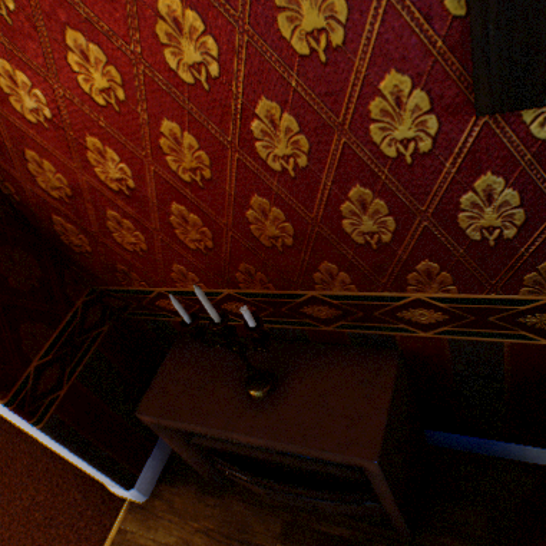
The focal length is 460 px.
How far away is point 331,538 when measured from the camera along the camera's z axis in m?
2.34

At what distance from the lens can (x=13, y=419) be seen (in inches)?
88.7

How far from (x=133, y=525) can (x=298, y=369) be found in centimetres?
165

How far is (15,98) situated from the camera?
162cm

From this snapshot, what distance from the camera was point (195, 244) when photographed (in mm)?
1895

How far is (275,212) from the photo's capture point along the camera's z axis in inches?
63.4

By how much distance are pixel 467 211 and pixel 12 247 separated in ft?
6.34

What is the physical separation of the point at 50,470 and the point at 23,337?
169 cm

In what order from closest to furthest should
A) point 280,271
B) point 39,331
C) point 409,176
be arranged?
point 409,176 → point 280,271 → point 39,331

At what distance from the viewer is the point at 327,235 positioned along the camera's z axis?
63.4 inches

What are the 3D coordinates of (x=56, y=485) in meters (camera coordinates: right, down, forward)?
(-1.55, 1.52, 3.18)

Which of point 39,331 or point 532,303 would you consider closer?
point 532,303

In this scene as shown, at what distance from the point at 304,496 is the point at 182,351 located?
0.94 m

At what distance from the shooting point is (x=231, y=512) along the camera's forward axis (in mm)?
2616

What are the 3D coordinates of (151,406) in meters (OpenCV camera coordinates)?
(-0.60, 0.65, 2.20)

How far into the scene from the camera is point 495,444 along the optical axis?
2.28 metres

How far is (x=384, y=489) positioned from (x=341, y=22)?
1648mm

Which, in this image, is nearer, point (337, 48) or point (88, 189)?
point (337, 48)

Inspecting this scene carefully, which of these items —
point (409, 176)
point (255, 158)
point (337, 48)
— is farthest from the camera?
point (255, 158)

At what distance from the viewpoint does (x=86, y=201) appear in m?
1.92

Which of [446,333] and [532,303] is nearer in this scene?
[532,303]

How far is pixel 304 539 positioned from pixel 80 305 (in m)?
1.72

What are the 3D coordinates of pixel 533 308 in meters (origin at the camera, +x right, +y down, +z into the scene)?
(0.87, 0.12, 1.54)
